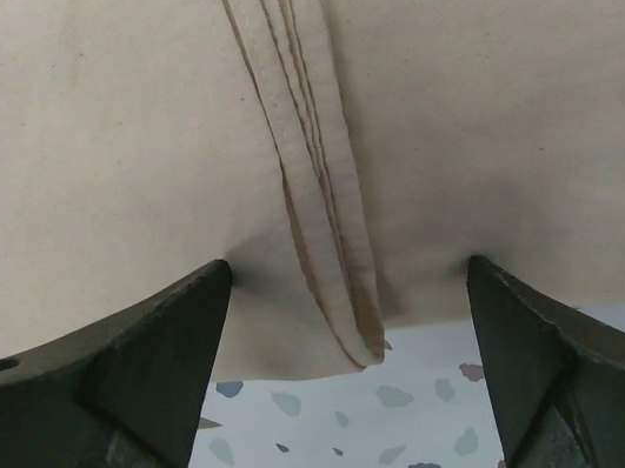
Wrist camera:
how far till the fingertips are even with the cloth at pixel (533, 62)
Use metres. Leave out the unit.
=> 0.036
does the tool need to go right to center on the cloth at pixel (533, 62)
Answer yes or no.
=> Yes
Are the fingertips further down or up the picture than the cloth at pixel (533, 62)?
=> Down
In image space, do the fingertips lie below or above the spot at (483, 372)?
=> Above
